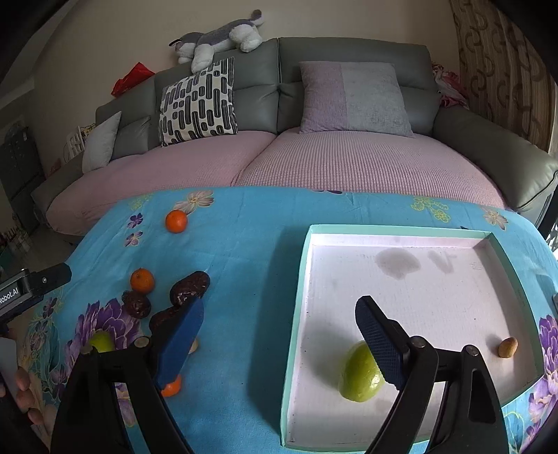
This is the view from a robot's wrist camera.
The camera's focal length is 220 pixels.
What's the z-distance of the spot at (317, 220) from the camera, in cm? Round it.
30cm.
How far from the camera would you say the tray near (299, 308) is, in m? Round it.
0.17m.
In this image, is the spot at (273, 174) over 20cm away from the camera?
Yes.
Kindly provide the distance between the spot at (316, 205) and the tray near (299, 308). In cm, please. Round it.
19cm.
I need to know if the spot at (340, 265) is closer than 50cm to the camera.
Yes.
